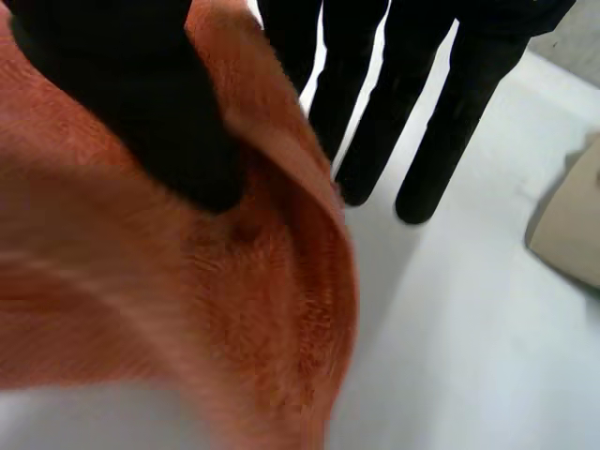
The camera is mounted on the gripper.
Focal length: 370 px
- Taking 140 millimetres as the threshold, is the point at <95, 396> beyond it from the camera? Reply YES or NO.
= NO.
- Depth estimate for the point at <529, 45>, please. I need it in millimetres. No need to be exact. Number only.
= 502
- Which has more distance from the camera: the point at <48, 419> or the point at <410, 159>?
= point at <410, 159>
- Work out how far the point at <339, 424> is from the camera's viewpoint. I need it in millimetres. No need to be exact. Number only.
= 111
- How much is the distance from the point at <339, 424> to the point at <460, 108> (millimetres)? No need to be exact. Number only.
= 105
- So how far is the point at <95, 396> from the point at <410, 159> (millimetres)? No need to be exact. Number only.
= 190
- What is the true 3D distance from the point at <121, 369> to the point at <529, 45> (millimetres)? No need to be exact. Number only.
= 614
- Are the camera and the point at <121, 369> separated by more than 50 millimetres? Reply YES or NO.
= YES.
